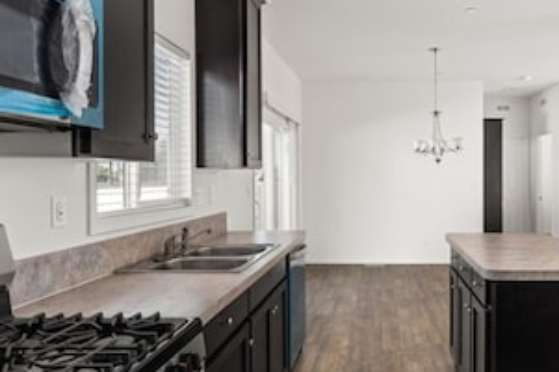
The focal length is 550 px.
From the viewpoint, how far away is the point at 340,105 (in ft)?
26.9

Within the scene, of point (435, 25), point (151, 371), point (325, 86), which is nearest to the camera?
point (151, 371)

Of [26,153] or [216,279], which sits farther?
[216,279]

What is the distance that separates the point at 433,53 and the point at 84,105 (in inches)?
209

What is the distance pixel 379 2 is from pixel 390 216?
4.27 metres

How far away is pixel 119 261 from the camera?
2.66 meters

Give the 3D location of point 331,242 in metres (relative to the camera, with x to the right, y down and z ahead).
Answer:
(0.83, 0.83, 8.26)

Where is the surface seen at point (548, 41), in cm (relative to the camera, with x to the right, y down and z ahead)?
(291, -156, 543)

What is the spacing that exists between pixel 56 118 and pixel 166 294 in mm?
871

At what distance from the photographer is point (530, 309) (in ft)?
7.89

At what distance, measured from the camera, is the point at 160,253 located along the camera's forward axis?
310 cm

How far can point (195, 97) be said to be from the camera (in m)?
3.61

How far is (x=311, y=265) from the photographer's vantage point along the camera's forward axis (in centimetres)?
823

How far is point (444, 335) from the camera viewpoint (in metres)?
4.61

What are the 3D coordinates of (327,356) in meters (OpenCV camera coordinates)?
(0.40, 1.29, 4.27)

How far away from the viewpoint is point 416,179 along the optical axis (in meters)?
8.02

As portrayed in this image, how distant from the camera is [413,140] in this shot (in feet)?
26.3

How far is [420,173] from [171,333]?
270 inches

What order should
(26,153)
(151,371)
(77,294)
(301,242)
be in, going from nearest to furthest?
(151,371), (26,153), (77,294), (301,242)

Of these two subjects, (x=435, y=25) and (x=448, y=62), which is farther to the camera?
(x=448, y=62)

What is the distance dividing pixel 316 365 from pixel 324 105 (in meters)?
4.89

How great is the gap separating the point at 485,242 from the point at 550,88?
6080 mm
